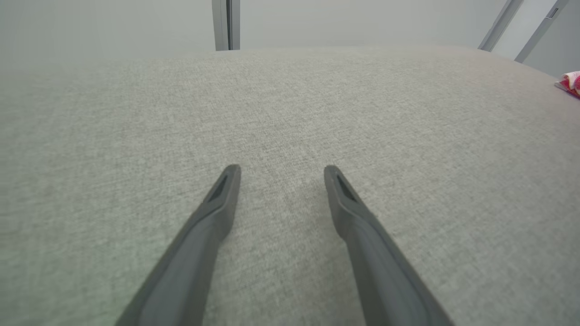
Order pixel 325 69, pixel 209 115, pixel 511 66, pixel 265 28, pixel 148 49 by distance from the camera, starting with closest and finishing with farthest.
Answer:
pixel 209 115
pixel 325 69
pixel 511 66
pixel 148 49
pixel 265 28

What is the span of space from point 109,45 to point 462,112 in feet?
1.978

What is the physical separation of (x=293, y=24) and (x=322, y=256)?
0.614 meters

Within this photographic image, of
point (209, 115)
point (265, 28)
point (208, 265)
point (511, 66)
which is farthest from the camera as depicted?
point (265, 28)

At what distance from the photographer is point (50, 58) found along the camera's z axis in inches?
15.99

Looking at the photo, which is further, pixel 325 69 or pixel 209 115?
pixel 325 69

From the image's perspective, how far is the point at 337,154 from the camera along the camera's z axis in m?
0.128

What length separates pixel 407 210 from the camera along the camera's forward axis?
108mm

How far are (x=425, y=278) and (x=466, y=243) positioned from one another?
31 millimetres

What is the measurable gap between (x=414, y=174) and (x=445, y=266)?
0.162 feet

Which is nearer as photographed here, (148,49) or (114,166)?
(114,166)

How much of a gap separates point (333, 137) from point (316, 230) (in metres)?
0.064

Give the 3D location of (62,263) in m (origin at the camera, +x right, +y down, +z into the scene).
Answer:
(-0.083, 0.039, 0.076)

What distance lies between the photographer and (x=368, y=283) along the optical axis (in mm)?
61

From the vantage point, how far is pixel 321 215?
0.331 ft

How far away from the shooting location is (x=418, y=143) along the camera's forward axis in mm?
144

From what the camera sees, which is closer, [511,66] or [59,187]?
[59,187]

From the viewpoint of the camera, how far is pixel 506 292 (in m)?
0.088

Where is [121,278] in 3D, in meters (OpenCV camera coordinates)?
(-0.059, 0.043, 0.075)

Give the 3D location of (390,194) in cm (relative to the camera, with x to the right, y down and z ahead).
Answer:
(5.2, 1.9, 11.3)

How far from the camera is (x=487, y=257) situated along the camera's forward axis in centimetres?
9.6

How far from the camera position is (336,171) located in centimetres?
9.8

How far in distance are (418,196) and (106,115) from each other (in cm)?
19.0
